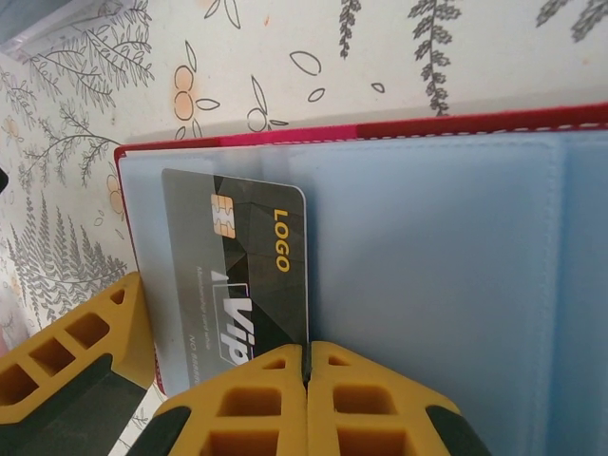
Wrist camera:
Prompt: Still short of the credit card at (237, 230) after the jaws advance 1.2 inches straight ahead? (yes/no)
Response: No.

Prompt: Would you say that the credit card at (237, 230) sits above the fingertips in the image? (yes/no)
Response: Yes.

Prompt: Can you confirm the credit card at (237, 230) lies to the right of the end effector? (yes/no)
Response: No.

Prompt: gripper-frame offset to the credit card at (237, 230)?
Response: 0.7 inches to the left, 1.1 inches up, 0.8 inches forward.

